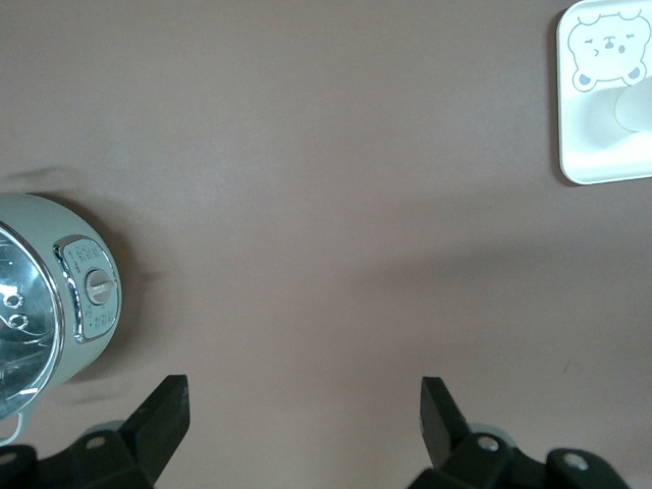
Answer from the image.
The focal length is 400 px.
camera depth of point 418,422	56.6 centimetres
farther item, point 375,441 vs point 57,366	point 375,441
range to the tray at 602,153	51.0 centimetres
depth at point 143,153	50.7 centimetres
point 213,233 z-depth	52.3 centimetres
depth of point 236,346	54.7 centimetres
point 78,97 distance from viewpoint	49.5 centimetres
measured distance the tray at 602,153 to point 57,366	69.7 centimetres
